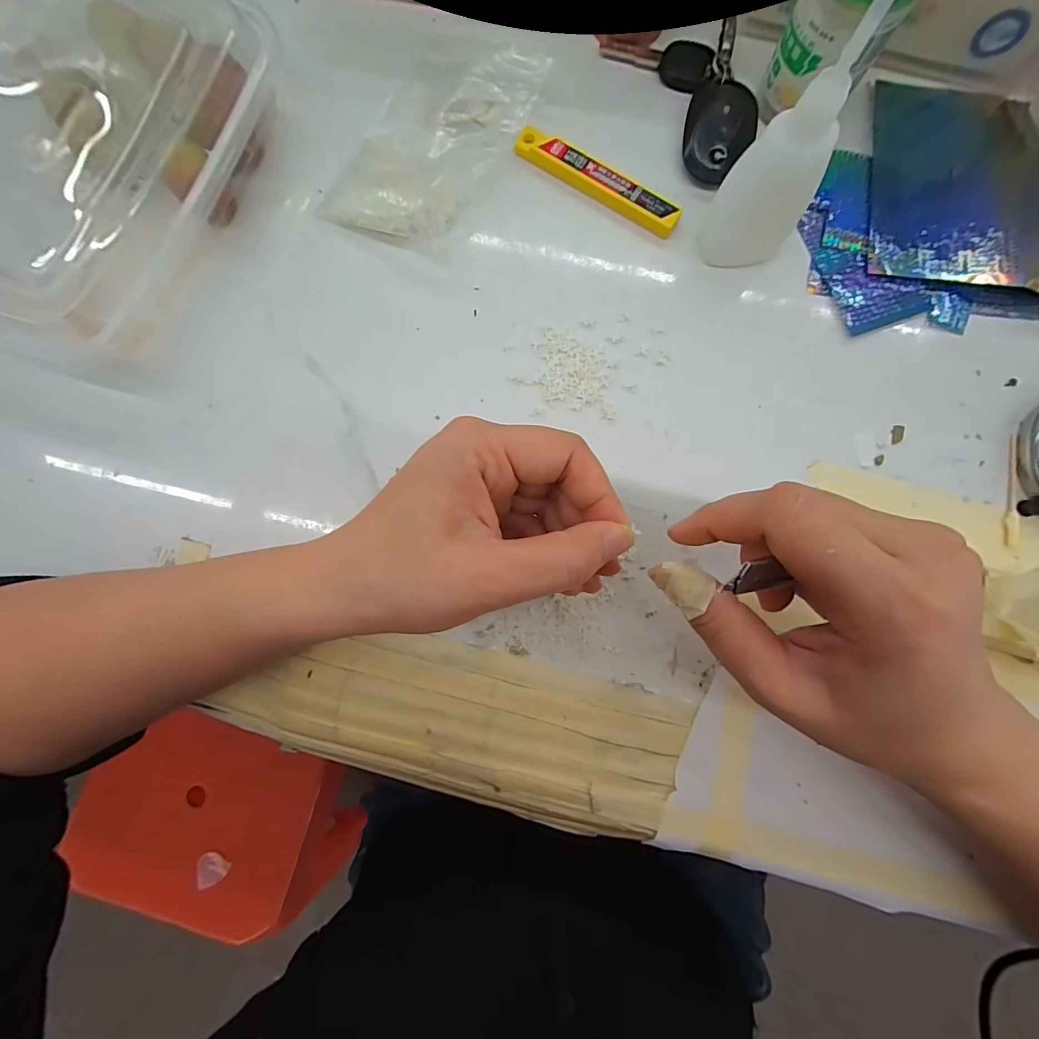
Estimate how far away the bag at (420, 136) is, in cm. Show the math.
Endpoints: (514, 46), (371, 235)
Actual size ≈ 13.3 cm
Size in pixels = √((514 - 371)² + (235 - 46)²) = 237 px
Focal length ≈ 440 px
Distance = focal length · actual size / size in pixels = 440 · 13.3 / 237 = 24.7 cm
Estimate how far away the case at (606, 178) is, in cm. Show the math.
Endpoints: (519, 136), (676, 226)
Actual size ≈ 10.2 cm
Size in pixels = √((676 - 519)² + (226 - 136)²) = 181 px
Distance = focal length · actual size / size in pixels = 440 · 10.2 / 181 = 24.8 cm
